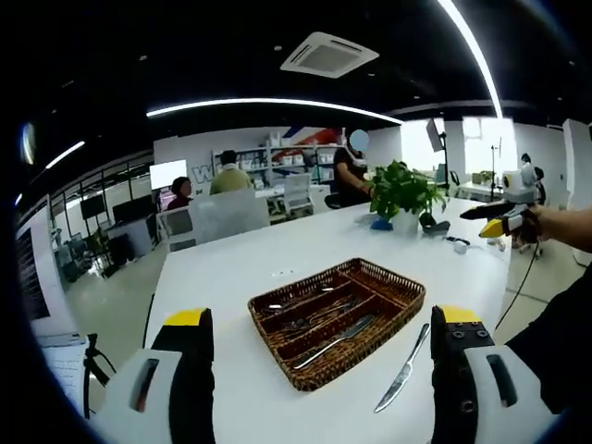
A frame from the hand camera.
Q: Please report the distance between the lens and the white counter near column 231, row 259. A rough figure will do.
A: 77 centimetres from the camera.
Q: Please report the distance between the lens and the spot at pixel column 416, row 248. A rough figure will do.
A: 70 centimetres from the camera.
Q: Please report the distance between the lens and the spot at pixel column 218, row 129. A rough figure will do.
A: 437 centimetres from the camera.
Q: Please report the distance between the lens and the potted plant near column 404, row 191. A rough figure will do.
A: 74 centimetres from the camera.
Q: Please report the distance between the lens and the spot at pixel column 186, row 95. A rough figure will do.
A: 232 centimetres from the camera.
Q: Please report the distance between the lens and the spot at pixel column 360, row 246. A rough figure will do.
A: 78 centimetres from the camera.
